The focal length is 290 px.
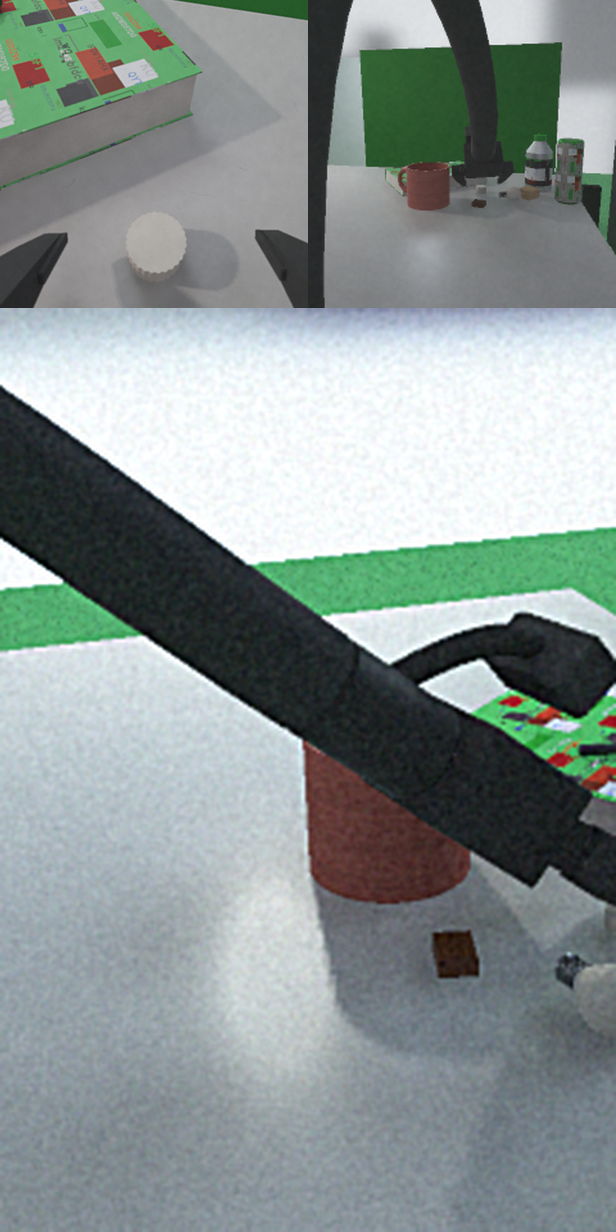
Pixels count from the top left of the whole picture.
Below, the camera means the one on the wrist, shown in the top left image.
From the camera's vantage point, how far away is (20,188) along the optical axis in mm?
146

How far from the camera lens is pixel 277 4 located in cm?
51.3

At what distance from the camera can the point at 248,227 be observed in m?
0.139

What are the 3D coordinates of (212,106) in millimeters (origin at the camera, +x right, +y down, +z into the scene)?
(37, -30, 182)

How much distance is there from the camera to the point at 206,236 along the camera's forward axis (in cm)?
13.6

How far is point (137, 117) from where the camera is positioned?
155 millimetres

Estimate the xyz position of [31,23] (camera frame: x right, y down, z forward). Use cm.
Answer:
(-7.1, -7.6, 16.7)

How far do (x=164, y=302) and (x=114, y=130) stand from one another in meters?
0.083

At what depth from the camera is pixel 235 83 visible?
0.196 metres

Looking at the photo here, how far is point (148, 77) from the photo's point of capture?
145 millimetres

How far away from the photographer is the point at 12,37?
159 mm

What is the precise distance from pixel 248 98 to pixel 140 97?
0.082 metres

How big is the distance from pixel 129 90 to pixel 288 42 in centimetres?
15.9

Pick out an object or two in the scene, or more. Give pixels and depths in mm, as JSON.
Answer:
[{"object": "cap", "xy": [155, 246], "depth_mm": 117}]
